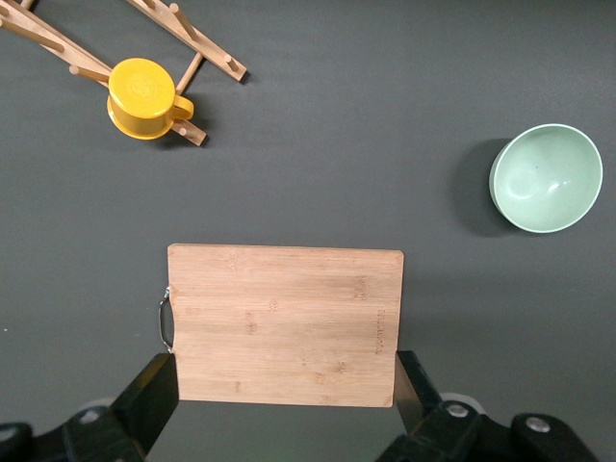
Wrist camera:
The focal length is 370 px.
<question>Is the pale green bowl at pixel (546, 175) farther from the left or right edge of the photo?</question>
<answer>Left.</answer>
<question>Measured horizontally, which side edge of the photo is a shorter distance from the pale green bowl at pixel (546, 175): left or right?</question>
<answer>Right.</answer>
